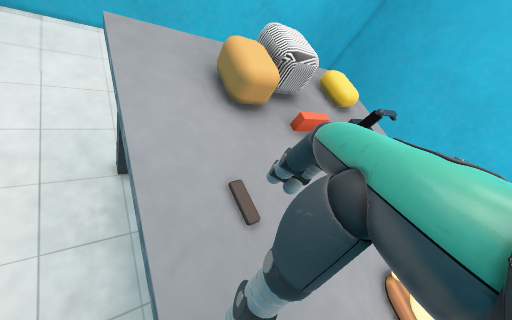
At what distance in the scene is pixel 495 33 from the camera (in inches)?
69.90

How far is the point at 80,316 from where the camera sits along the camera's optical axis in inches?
30.46

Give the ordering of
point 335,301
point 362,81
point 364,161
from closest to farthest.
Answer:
point 364,161, point 335,301, point 362,81

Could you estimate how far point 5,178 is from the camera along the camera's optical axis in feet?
2.904

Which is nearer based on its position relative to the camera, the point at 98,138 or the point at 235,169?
the point at 235,169

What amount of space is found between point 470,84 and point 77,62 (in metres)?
3.043

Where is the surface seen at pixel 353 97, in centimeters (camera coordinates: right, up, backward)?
(41.1, 26.4, -92.0)

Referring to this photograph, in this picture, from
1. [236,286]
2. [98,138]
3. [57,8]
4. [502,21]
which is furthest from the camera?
[502,21]

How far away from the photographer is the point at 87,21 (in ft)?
5.056

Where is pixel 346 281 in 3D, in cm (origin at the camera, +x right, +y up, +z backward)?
(19.7, -26.5, -47.6)

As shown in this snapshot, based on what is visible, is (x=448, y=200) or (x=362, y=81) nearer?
(x=448, y=200)

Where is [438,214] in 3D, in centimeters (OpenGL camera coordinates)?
(5.1, -1.5, -6.1)

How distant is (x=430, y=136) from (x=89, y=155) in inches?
110.10

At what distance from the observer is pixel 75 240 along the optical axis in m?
0.881

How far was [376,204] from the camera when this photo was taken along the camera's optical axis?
0.078 meters

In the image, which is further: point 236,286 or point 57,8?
point 57,8

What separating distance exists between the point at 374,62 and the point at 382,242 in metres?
3.031

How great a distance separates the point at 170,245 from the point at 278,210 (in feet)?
0.782

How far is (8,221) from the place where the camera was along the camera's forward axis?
0.821 metres

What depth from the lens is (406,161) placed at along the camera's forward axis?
0.079 metres

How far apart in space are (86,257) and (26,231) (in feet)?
0.762

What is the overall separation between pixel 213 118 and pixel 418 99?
2.483m

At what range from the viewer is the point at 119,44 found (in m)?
0.549
